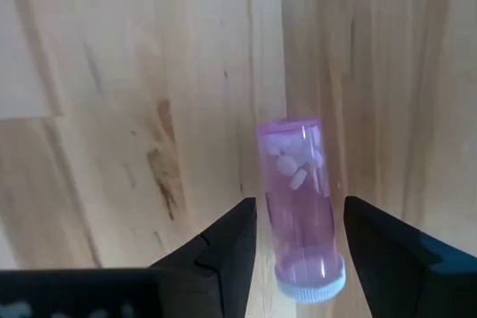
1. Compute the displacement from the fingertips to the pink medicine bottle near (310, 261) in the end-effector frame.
right by 2 mm, down by 18 mm and back by 10 mm
